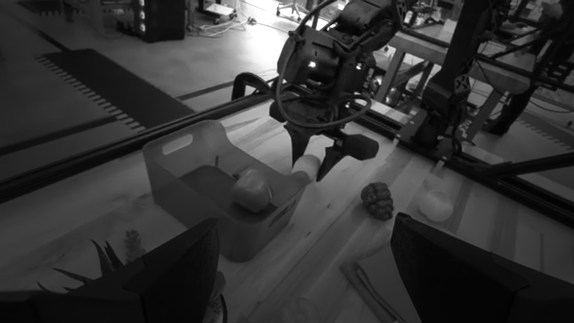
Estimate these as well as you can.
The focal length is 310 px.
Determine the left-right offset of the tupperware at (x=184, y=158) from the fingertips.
15.1cm to the left.
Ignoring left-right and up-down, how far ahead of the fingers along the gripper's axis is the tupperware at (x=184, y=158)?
36.6cm.
